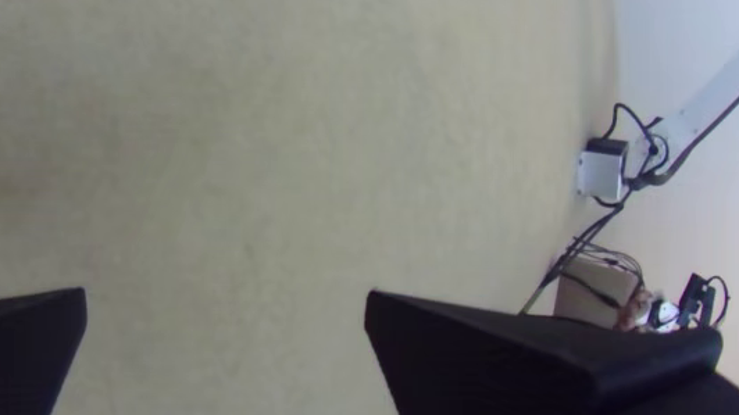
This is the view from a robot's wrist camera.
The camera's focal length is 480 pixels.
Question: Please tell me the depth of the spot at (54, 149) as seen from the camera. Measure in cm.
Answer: It's roughly 13.2 cm from the lens.

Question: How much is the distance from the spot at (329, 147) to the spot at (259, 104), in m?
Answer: About 0.048 m, straight-line.

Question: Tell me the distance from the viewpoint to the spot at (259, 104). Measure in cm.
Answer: Depth: 19.4 cm.

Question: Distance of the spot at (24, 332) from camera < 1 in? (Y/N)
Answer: N

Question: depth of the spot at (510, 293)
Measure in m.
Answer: 0.457 m from the camera.

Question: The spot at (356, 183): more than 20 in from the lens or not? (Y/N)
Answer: N

